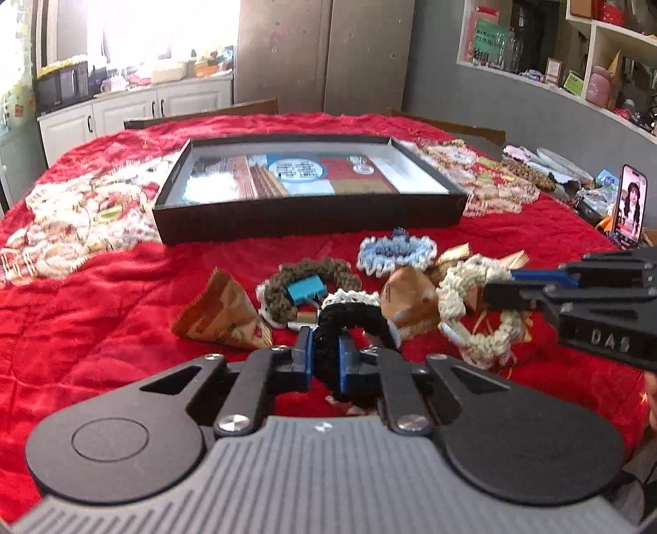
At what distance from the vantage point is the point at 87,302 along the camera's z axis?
0.19m

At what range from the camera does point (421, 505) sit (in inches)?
1.43

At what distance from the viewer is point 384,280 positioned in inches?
9.48

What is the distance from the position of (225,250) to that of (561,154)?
3.599 ft

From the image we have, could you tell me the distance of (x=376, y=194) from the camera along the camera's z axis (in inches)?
11.02

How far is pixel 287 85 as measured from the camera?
1.32 meters

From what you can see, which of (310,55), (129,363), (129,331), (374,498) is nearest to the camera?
(374,498)

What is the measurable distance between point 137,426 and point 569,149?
1.18 metres

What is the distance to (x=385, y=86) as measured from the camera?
1454 mm

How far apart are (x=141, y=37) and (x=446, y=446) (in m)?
2.51

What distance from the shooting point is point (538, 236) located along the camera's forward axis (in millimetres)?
335

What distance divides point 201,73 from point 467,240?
1.93 metres

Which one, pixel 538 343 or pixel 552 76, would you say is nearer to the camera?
pixel 538 343

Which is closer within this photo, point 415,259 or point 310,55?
point 415,259

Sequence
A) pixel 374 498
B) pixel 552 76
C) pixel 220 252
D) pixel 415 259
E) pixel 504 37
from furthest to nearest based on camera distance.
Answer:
pixel 504 37 → pixel 552 76 → pixel 220 252 → pixel 415 259 → pixel 374 498

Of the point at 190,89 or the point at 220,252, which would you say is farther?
the point at 190,89

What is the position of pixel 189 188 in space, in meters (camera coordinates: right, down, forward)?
(-0.163, -0.087, 0.335)

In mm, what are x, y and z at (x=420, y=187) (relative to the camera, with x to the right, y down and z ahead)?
(128, -99, 389)

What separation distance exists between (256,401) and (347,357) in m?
0.04

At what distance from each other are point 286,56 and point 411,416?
1563 millimetres

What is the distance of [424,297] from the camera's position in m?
0.20

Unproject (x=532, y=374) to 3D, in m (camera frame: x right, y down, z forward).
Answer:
(0.150, 0.082, 0.173)

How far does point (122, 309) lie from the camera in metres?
0.19
